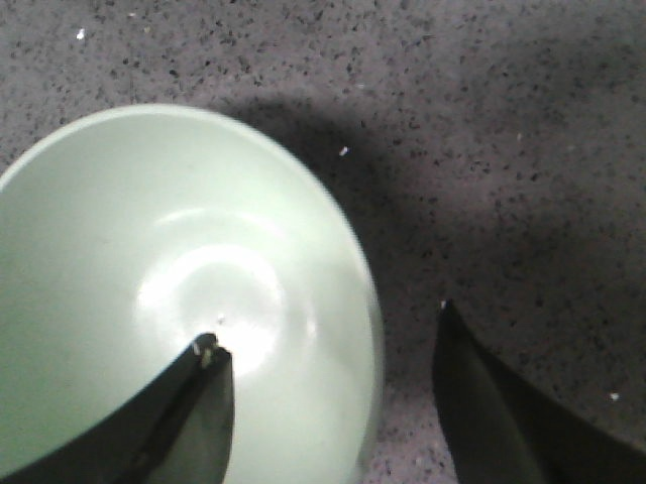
more remote of pixel (212, 441) and pixel (23, 247):
pixel (23, 247)
pixel (123, 452) depth (mm):
69
sensor-to-pixel (43, 128) distance (mm):
211
pixel (190, 202) depth (mm):
178
estimated depth of pixel (526, 351) (mm):
168
camera range to pixel (402, 429) (mm):
176
